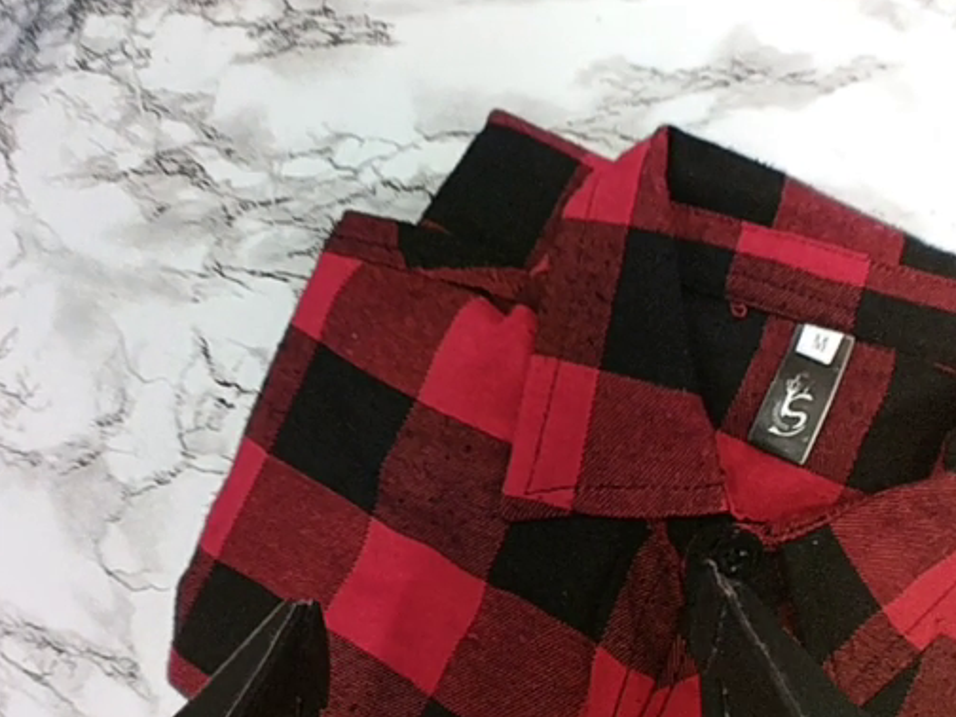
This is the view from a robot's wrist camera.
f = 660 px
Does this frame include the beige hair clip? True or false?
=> False
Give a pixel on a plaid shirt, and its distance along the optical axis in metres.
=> <469, 501>, 0.166 m
